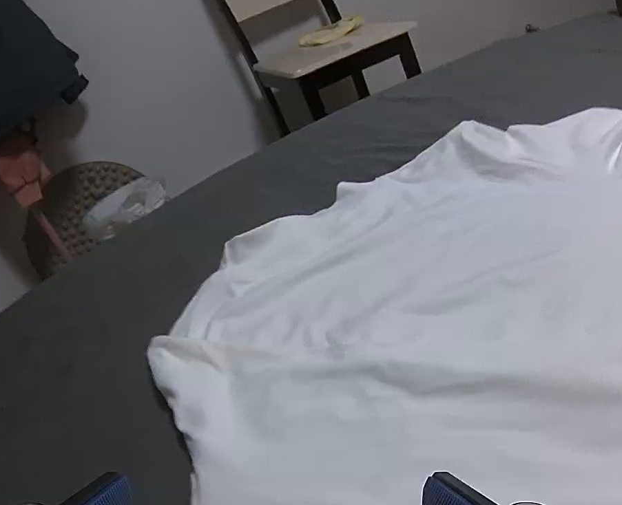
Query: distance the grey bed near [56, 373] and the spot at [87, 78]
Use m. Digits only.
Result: 1.360
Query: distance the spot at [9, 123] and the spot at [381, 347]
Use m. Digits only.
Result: 1.203
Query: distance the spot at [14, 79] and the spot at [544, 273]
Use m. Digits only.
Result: 1.282
